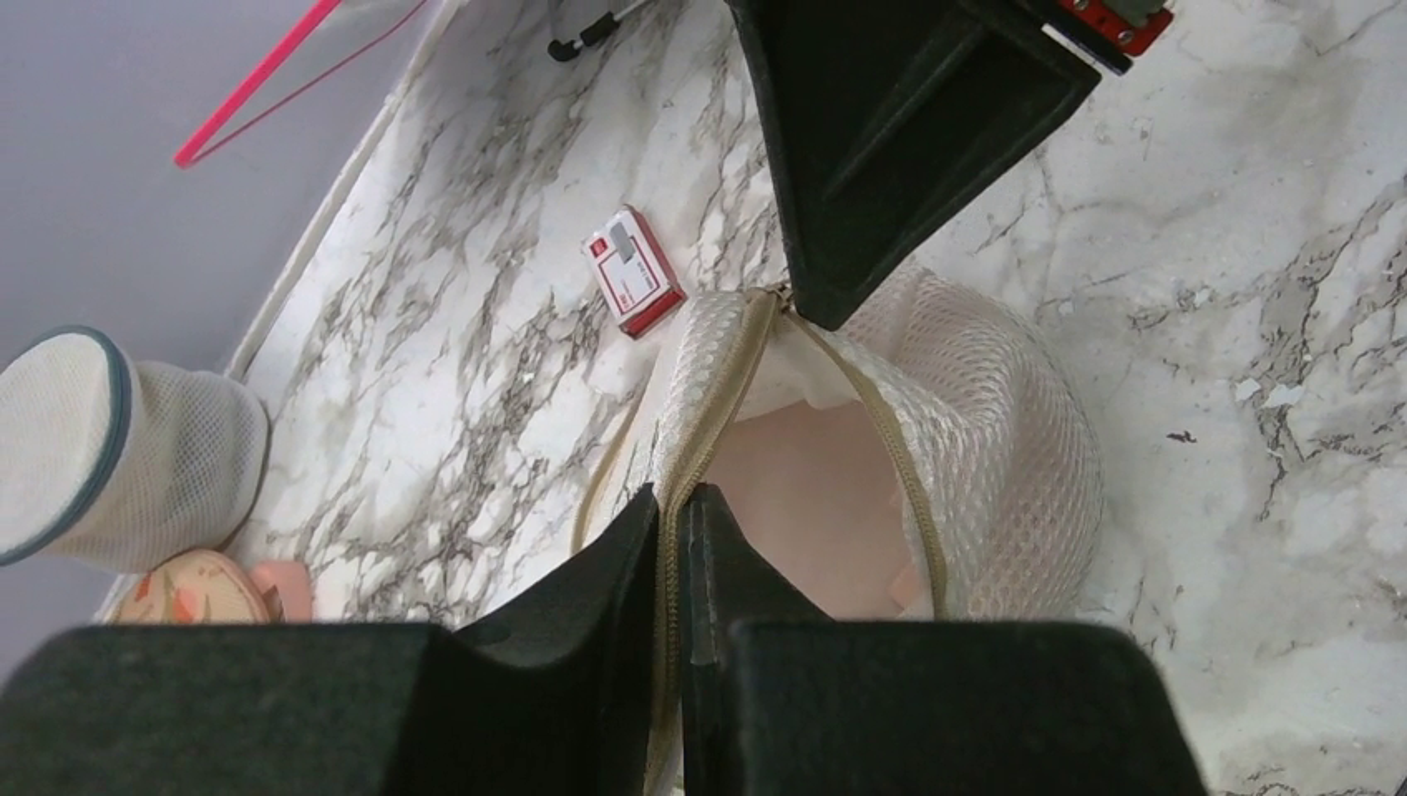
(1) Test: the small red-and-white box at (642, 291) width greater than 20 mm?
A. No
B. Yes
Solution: B.
